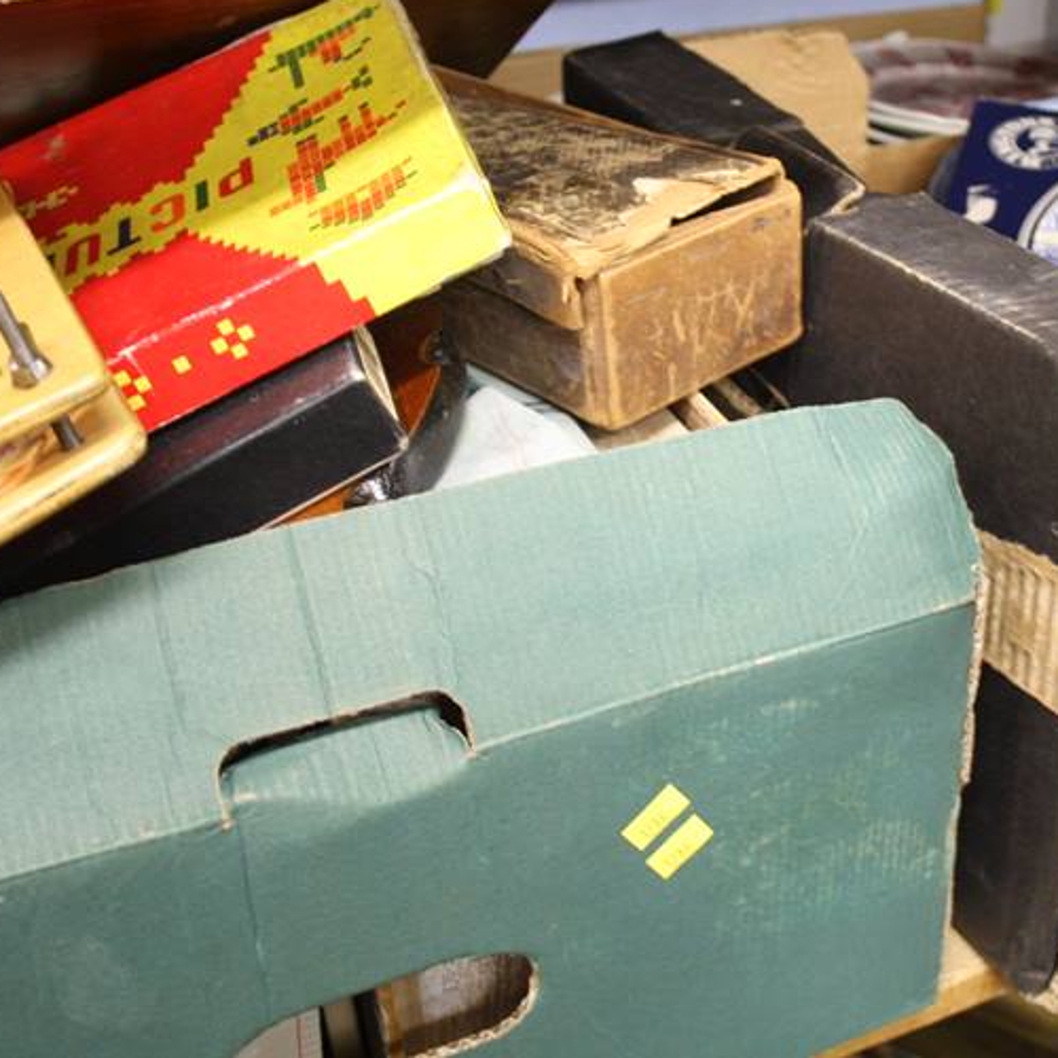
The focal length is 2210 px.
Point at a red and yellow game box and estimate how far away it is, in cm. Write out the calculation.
Position in the image: (257, 204)
Edges: (62, 284), (451, 119)
Size in pixels = √((451 - 62)² + (284 - 119)²) = 423 px
Physical size ≈ 14.9 cm
Depth = focal length × physical size / size in pixels = 2210 × 14.9 / 423 = 77.8 cm
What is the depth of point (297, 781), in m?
0.697
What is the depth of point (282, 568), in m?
0.710
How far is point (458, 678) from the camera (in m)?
0.713
